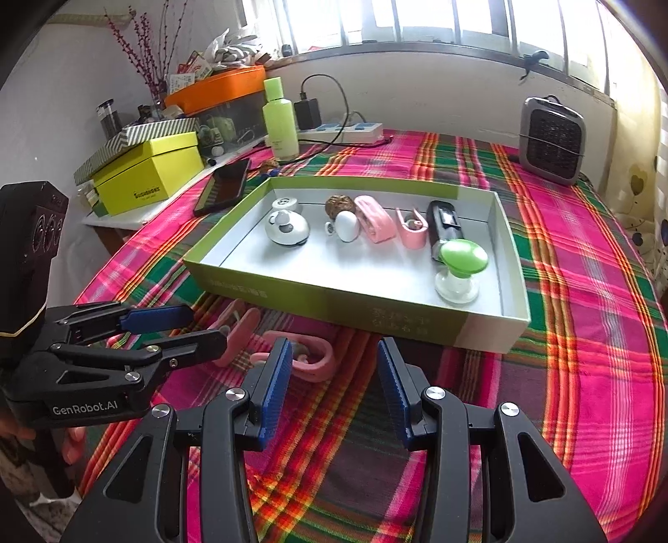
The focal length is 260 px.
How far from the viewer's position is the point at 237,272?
0.528ft

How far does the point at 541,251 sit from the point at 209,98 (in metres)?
0.687

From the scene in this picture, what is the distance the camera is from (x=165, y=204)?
0.398 m

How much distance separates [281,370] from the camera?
3.76 inches

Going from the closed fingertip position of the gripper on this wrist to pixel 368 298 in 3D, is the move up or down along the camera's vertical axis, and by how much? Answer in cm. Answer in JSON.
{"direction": "up", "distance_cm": 2.7}

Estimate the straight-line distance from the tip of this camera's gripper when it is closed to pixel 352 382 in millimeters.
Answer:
25

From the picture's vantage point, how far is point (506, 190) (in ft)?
0.827

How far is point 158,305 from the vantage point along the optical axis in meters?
0.207

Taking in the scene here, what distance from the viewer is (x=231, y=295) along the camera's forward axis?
0.619 ft

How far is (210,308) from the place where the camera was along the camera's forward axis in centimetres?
19.3

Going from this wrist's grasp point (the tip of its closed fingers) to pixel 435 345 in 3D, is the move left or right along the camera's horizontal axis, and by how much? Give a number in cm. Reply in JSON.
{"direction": "right", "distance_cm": 6.1}

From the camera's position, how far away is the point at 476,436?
0.062m

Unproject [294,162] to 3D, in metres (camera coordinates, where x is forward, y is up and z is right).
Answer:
(0.397, 0.199, -0.062)

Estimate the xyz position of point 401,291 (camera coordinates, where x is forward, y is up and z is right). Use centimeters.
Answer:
(17.6, -0.8, 4.9)

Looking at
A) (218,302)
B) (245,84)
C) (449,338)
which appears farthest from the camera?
(245,84)

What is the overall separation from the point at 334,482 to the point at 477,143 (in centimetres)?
55.8

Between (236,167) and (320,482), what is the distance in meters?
0.448

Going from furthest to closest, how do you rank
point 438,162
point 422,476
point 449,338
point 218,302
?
1. point 438,162
2. point 218,302
3. point 449,338
4. point 422,476

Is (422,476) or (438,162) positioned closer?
(422,476)

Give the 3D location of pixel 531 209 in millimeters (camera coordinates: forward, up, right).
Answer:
(225, 82, 233)

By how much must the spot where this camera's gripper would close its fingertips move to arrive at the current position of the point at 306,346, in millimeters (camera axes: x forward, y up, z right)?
(19, -2, -16)

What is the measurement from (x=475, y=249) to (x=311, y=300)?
11.0 centimetres

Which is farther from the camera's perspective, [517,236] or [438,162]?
[438,162]

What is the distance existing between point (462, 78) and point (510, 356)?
0.592 metres

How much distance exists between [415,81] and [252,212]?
0.513 metres

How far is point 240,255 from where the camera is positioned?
0.755 ft
